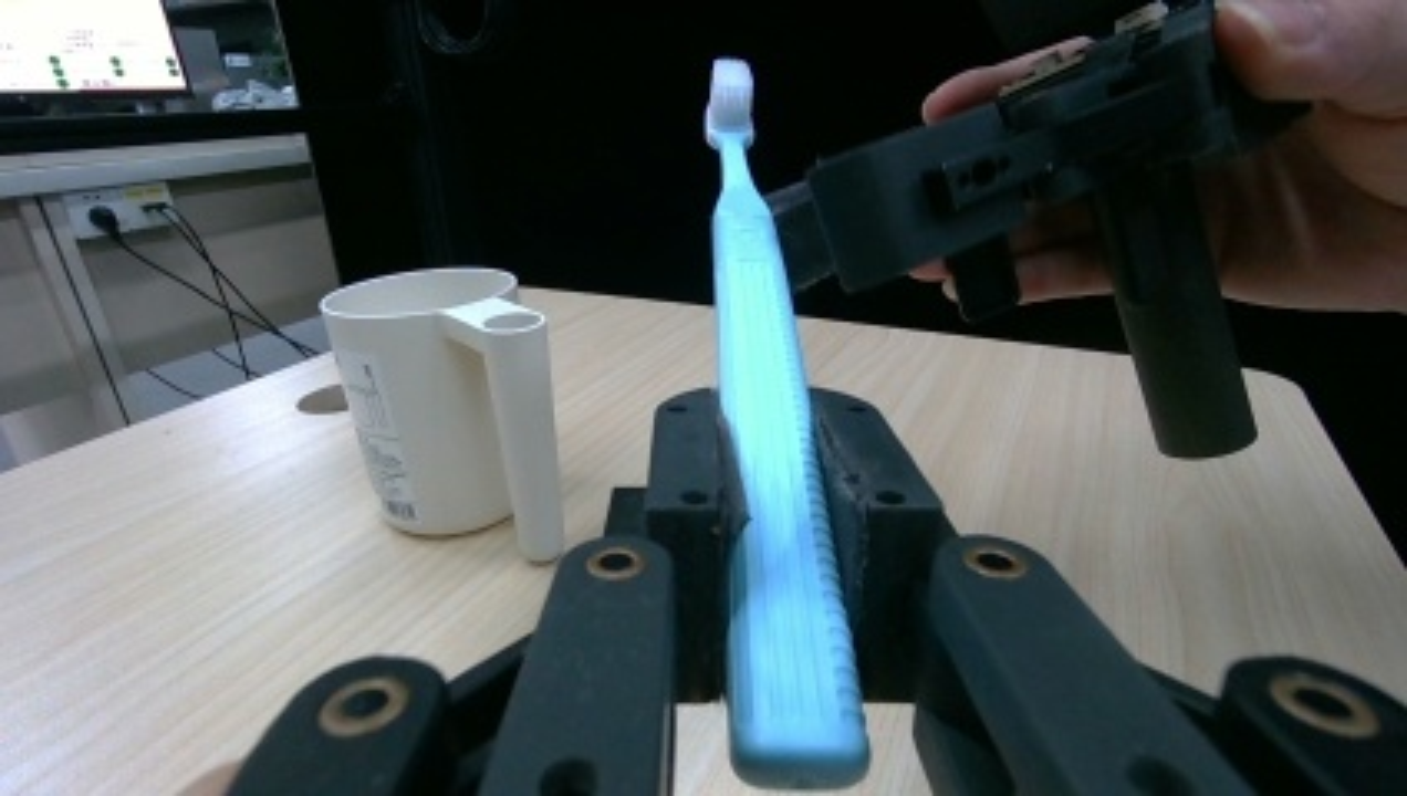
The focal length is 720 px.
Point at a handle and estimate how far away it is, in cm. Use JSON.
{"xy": [489, 323], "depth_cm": 24.8}
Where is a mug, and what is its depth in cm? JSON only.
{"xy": [436, 339], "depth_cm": 26.2}
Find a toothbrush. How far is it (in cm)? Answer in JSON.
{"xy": [798, 744], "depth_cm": 6.7}
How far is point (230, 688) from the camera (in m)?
0.23
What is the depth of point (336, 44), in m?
1.27
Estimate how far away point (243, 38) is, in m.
1.76
